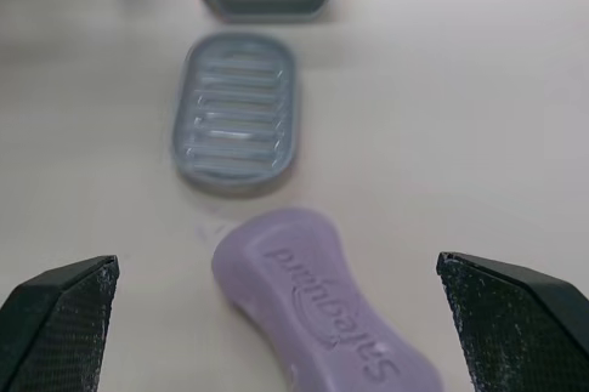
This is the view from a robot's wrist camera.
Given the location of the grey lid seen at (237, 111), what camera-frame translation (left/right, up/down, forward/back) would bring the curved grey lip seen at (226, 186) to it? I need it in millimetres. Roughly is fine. 5 millimetres right; 39 millimetres up; 28 millimetres forward
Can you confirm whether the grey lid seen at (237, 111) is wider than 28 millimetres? yes
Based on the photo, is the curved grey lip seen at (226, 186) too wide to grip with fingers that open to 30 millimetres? yes
